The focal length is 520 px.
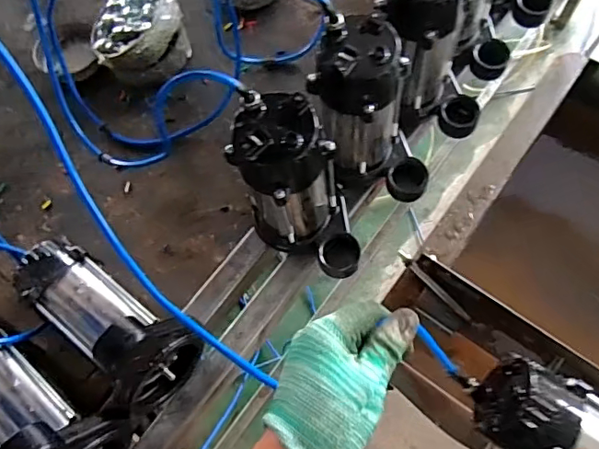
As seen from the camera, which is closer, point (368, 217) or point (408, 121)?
point (408, 121)

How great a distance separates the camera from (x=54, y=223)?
769mm

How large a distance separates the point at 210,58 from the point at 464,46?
0.397m

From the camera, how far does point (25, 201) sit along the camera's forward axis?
0.783 metres

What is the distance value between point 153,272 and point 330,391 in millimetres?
439

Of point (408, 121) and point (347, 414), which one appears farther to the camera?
point (408, 121)

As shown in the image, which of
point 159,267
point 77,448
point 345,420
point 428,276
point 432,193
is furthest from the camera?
point 432,193

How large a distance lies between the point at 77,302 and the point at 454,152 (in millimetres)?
1153

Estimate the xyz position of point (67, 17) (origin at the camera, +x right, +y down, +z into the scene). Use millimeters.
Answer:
(-395, -352, 913)

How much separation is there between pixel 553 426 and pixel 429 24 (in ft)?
1.423

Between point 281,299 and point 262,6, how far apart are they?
48.7 centimetres

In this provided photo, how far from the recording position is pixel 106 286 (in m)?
0.645

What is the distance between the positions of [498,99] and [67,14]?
1.132m

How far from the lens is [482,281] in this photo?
806mm

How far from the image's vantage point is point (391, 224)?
4.364ft

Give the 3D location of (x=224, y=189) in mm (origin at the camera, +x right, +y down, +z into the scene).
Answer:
(-106, -49, 755)

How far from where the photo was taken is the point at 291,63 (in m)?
0.826

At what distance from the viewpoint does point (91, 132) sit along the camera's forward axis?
0.776 meters

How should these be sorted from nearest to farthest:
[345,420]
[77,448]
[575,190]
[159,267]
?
[345,420]
[77,448]
[159,267]
[575,190]

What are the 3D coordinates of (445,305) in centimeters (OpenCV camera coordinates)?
(18.1, 10.1, 64.1)

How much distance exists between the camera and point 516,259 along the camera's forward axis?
0.851m

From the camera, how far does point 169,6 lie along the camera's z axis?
2.542 ft

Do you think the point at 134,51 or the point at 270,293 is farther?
the point at 134,51
